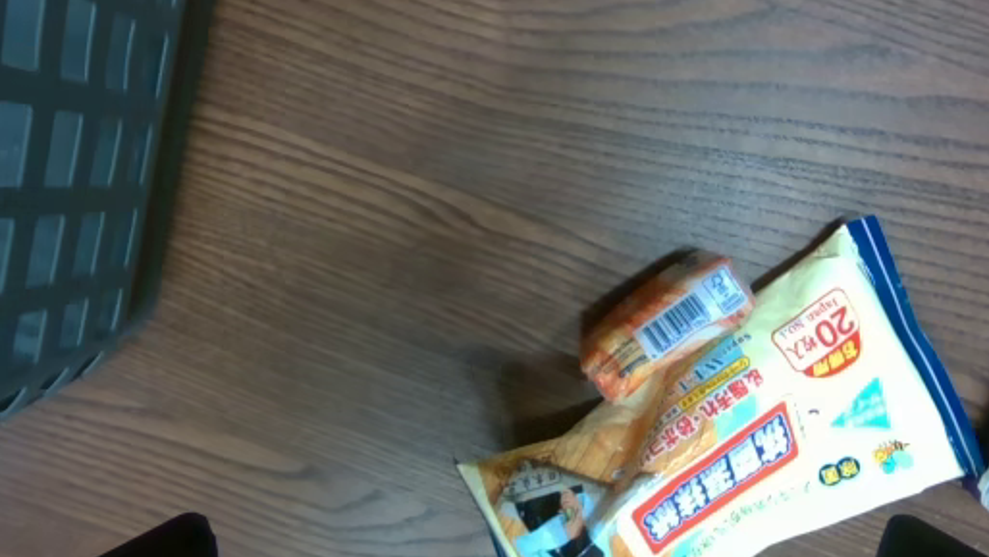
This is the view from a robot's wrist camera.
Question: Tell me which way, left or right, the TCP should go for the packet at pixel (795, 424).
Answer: right

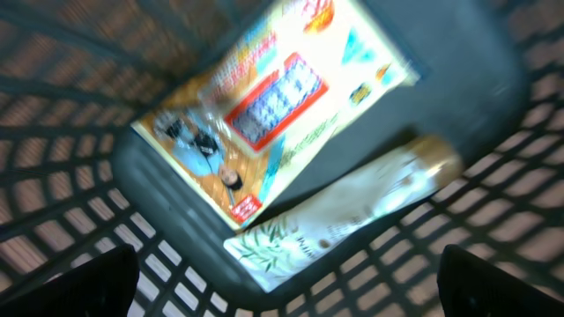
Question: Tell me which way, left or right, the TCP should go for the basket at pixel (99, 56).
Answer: left

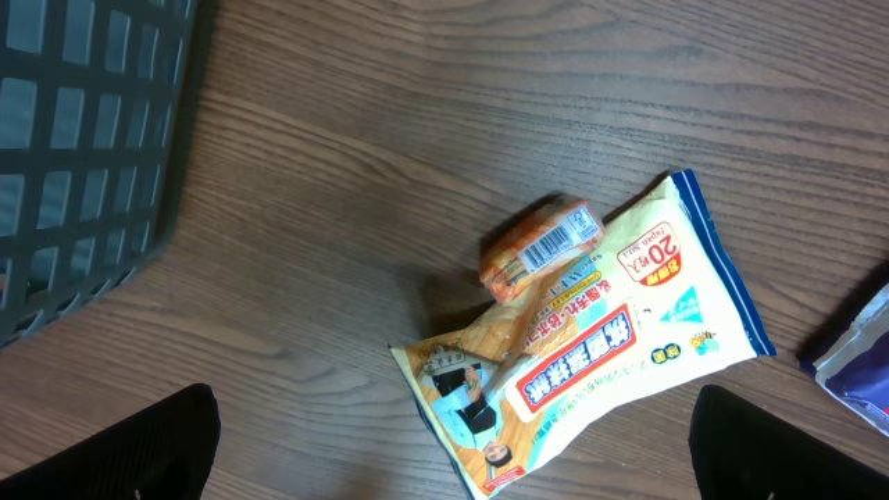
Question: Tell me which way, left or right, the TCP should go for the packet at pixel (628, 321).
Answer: right

